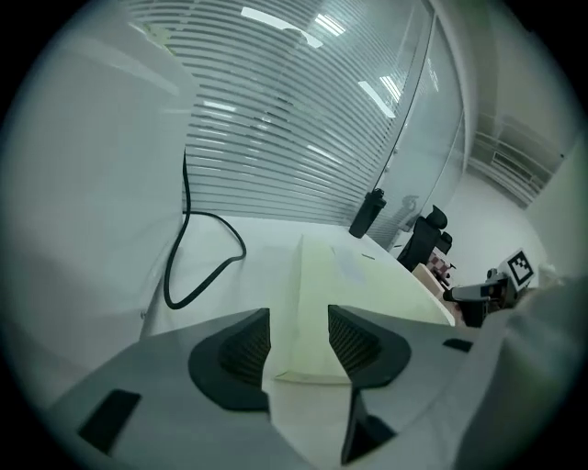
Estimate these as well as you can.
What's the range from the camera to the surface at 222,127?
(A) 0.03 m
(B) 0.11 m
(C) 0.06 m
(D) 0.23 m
D
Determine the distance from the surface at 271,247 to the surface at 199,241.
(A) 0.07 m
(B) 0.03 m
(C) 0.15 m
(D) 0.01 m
C
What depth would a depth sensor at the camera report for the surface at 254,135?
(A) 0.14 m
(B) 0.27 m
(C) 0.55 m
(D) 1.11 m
B
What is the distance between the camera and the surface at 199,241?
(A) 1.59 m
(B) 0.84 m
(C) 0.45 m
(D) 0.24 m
D
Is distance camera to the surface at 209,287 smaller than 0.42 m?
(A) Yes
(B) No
A
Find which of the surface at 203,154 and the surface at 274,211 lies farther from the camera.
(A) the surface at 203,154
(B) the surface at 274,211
B
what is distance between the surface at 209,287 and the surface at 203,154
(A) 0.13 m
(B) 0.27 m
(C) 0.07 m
B
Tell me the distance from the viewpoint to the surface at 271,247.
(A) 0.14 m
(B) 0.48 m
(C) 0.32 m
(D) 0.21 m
C
